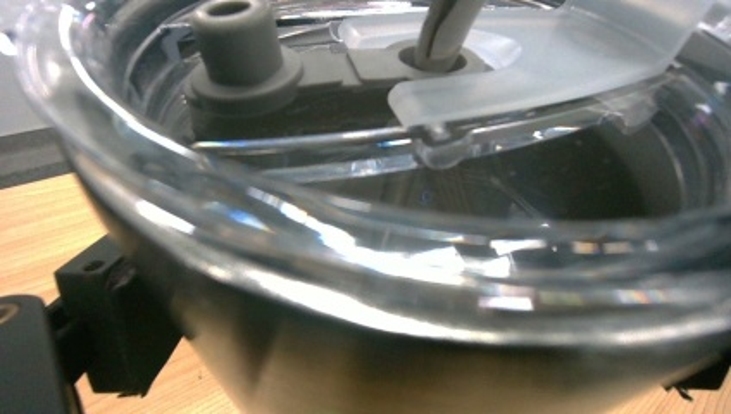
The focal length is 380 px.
From the camera's point of view, is the point at (57, 192) more than 7.1 inches away? (Y/N) Y
Given the point at (211, 385) and the point at (59, 195), return the one closer to the camera. The point at (211, 385)
I'm trying to tell which is farther from the camera, the point at (73, 219) or the point at (50, 278). The point at (73, 219)
Find out if the point at (47, 275) is farther than 8 inches from the camera
(Y/N) Y
For this image, determine the depth of the point at (35, 175). Use inches. A rough figure will do. Say it as you would aloud. Fifty-two inches
